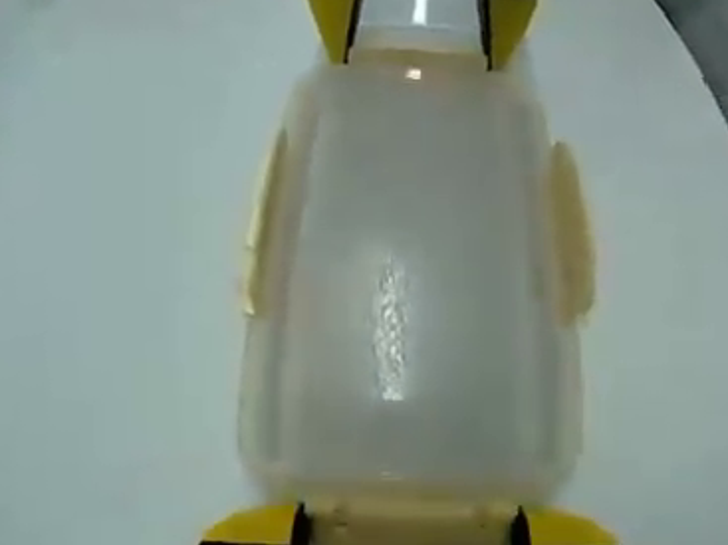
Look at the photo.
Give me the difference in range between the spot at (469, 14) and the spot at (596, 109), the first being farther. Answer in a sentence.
Subtracting the depth of the spot at (596, 109) from that of the spot at (469, 14) gives 3.3cm.
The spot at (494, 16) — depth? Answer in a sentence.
The spot at (494, 16) appears at a camera distance of 14.3cm.
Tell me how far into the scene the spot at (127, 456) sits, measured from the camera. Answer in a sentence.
The distance from the camera to the spot at (127, 456) comes out to 13.5cm.
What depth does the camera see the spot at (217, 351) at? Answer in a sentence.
The distance from the camera to the spot at (217, 351) comes out to 14.7cm.
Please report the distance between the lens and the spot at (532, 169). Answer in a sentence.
From the lens, the spot at (532, 169) is about 15.8cm away.
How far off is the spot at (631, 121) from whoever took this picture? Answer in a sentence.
The camera sees the spot at (631, 121) at a depth of 17.4cm.
